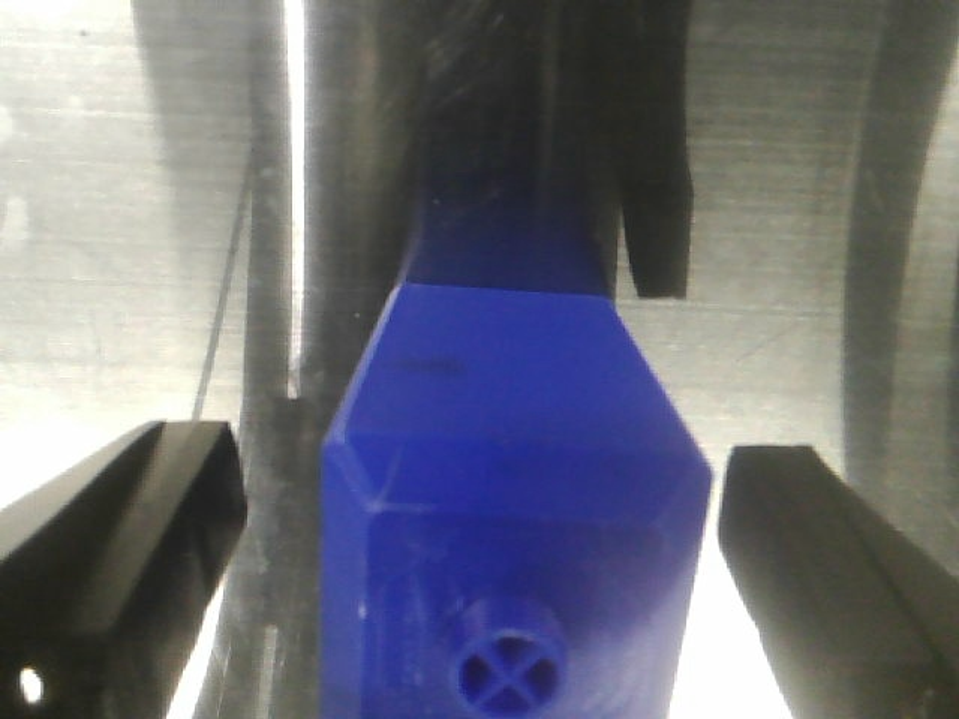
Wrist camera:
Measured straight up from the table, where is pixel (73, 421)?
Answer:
0 millimeters
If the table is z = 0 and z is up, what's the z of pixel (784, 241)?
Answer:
0 millimeters
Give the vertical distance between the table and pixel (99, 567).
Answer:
90 millimeters
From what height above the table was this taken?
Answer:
157 millimeters
